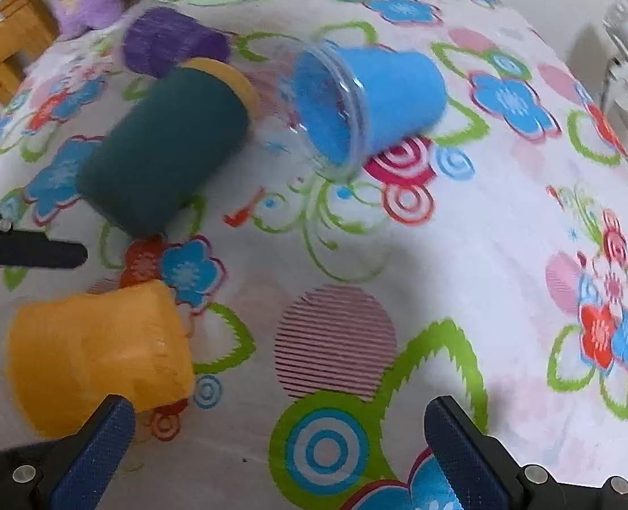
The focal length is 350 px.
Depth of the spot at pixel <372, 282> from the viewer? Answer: 17.2 cm
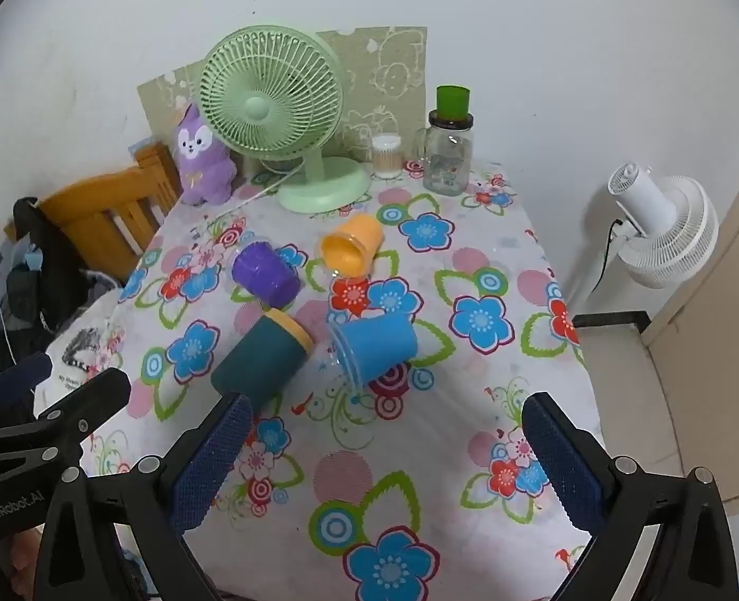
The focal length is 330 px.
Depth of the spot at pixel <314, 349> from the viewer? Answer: 37.1 cm
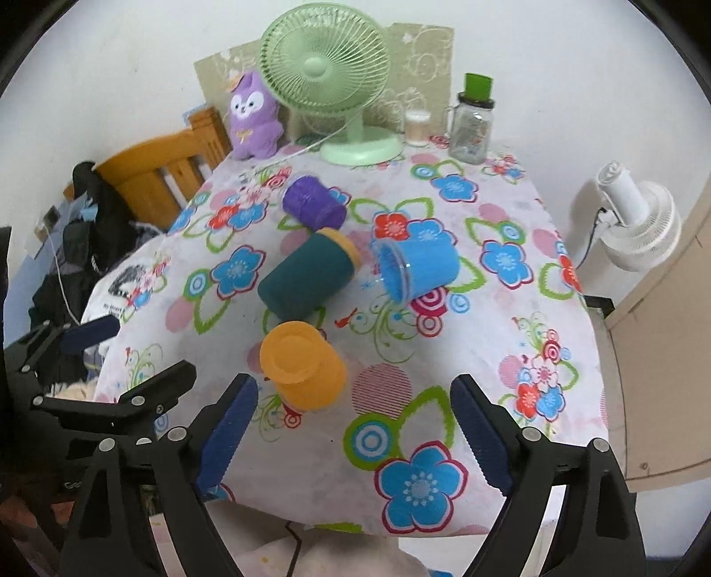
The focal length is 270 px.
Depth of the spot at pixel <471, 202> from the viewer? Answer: 39.5 cm
